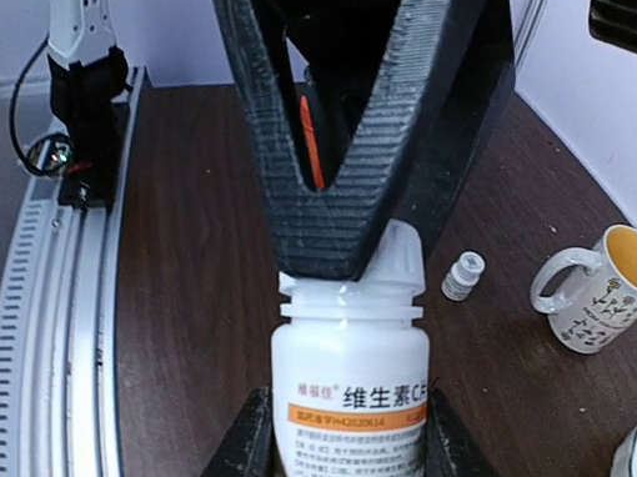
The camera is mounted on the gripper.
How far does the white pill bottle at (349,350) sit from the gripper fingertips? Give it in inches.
1.4
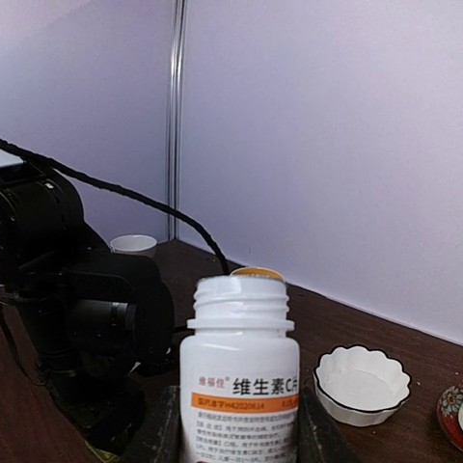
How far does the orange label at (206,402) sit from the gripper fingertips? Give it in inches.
1.0
